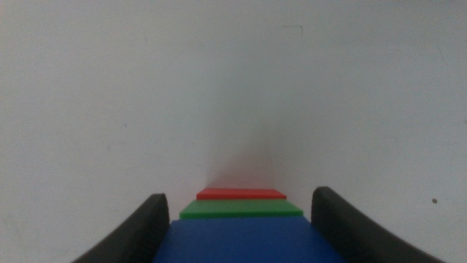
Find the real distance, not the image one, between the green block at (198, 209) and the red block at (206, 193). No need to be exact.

about 2 centimetres

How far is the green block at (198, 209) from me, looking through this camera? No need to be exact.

about 21 centimetres

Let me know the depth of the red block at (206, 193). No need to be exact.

about 23 centimetres

